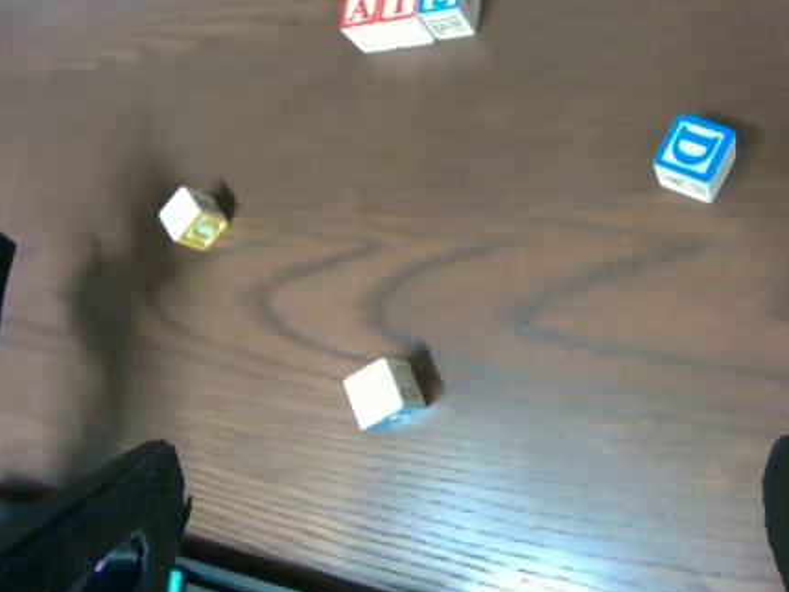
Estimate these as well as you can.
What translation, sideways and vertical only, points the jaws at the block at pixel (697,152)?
Needs 11.0 centimetres to the right and 0.2 centimetres up to point at the block at pixel (697,152).
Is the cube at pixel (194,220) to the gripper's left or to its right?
Pretty sure it's left.
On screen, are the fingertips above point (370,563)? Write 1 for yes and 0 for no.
1.
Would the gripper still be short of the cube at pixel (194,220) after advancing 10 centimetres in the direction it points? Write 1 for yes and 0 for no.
1
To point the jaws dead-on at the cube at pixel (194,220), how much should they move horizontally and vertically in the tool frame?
The in-plane displacement from the gripper axis to the cube at pixel (194,220) amounts to 19.4 centimetres to the left and 7.4 centimetres down.
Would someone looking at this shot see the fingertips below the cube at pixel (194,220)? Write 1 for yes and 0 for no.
1.
